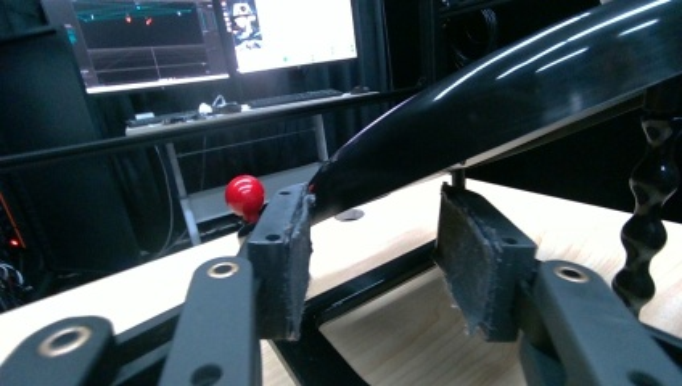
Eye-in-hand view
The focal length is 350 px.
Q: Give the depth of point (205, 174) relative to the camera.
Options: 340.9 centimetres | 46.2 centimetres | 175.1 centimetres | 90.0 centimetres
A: 175.1 centimetres
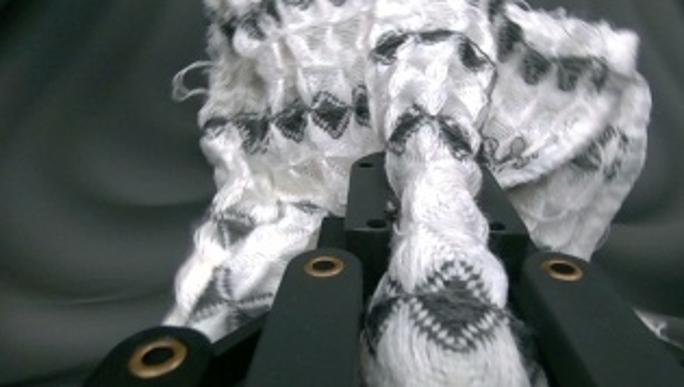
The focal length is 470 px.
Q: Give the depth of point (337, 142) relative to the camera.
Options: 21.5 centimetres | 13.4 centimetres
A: 13.4 centimetres
